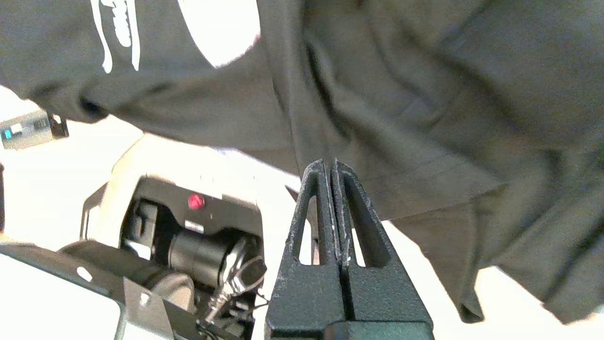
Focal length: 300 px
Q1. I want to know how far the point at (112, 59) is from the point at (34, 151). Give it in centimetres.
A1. Close to 92.8 cm.

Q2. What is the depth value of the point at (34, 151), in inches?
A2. That's 34.2 in.

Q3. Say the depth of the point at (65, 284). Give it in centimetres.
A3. That's 29.9 cm.

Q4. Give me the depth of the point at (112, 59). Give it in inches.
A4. Its depth is about 7.8 in.

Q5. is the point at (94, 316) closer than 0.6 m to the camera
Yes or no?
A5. yes

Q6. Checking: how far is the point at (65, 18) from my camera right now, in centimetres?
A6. The point at (65, 18) sits about 20.0 cm away.

